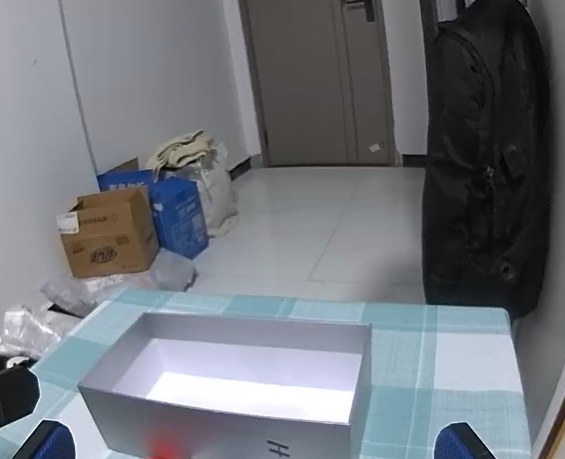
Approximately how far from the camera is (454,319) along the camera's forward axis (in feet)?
1.236

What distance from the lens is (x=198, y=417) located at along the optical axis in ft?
0.730

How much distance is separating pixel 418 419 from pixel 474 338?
0.365 feet

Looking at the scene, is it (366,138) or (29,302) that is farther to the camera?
(366,138)

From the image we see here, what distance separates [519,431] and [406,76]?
7.810 feet

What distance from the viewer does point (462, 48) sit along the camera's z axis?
44.2 centimetres

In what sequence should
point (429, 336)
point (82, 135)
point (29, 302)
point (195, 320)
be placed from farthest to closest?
point (82, 135) → point (29, 302) → point (429, 336) → point (195, 320)

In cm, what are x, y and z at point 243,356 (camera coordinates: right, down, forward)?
(-2.9, 9.6, 31.9)

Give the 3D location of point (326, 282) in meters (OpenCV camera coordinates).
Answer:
(0.136, 0.164, 1.340)

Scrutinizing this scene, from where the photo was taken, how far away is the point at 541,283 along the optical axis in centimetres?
50.1

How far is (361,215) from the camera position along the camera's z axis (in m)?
1.851

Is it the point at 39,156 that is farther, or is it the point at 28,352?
the point at 39,156

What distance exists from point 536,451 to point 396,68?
2.273 metres

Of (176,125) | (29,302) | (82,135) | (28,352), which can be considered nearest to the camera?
(28,352)

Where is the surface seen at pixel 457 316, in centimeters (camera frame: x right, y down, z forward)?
(16.7, 7.7, 38.1)

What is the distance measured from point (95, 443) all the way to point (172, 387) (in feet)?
0.266

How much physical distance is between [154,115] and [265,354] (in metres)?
1.708

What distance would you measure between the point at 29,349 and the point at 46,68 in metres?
0.891

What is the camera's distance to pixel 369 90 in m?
2.425

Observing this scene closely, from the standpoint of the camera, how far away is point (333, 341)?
0.293m

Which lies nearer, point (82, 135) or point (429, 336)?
point (429, 336)

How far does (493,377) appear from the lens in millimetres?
293

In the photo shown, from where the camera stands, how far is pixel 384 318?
0.395m
